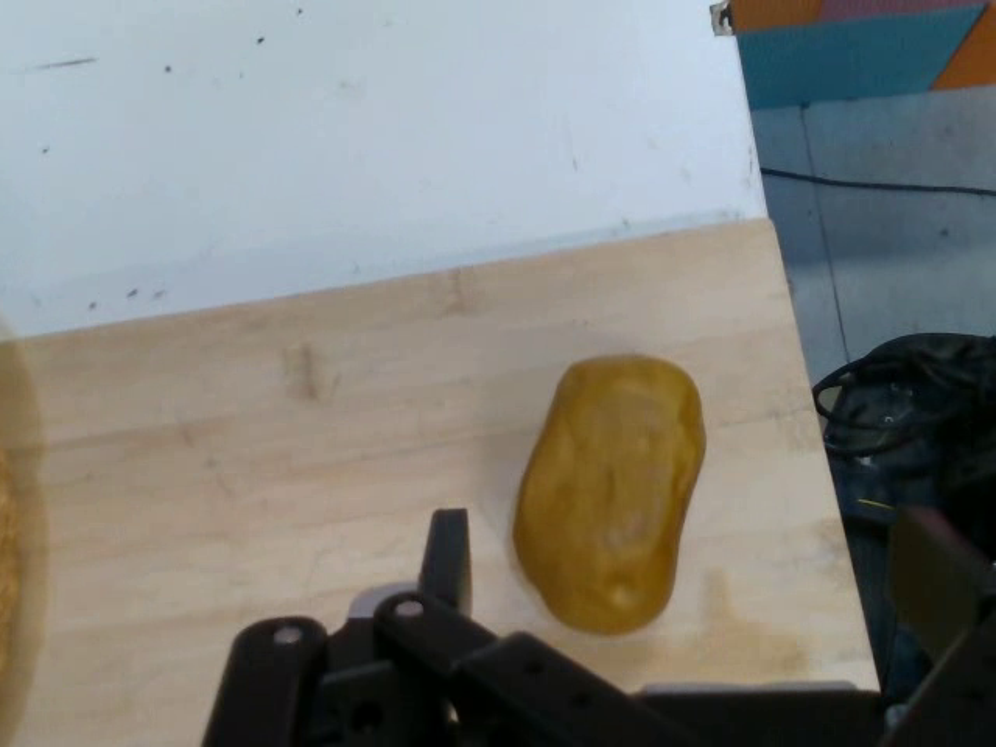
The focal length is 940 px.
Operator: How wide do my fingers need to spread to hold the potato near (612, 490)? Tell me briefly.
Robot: A grasp on the potato near (612, 490) requires a jaw opening of about 54 millimetres.
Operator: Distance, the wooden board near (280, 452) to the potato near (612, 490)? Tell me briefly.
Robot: The 3D distance between the wooden board near (280, 452) and the potato near (612, 490) comes to 136 millimetres.
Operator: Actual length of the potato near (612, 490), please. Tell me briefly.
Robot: The physical length of the potato near (612, 490) comes to roughly 93 millimetres.
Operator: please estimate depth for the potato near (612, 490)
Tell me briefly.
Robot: Relative to the camera, the potato near (612, 490) sits at a depth of 298 millimetres.
